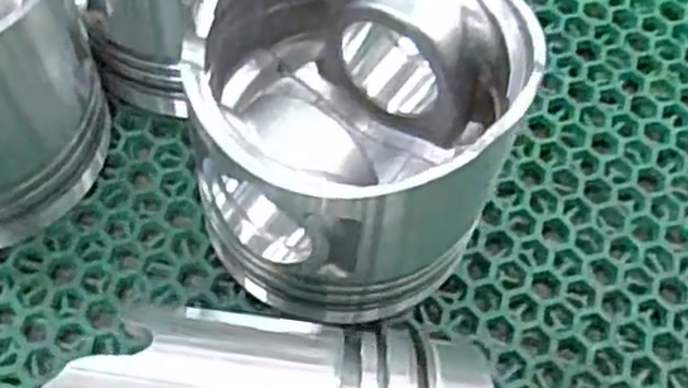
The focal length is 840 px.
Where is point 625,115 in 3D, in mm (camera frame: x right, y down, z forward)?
(104, -28, 320)

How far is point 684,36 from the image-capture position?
13.44 inches

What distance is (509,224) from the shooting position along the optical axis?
294mm

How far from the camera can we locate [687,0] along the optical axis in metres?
0.351

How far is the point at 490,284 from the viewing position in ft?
0.921

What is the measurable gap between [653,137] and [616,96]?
0.020 metres

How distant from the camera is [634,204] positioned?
30.0 cm

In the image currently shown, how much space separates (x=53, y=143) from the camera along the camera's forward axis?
0.260m

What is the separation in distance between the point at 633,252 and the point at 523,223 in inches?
1.50

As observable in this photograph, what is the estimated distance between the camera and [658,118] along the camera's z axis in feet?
1.052

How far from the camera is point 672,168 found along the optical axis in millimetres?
310

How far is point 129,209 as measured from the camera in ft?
0.937

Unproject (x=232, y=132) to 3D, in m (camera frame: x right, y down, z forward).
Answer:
(-0.028, -0.015, 0.211)

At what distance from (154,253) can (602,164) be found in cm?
16.2

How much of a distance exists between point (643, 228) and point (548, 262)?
3.8cm

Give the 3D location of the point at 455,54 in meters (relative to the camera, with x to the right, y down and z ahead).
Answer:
(0.031, -0.038, 0.241)
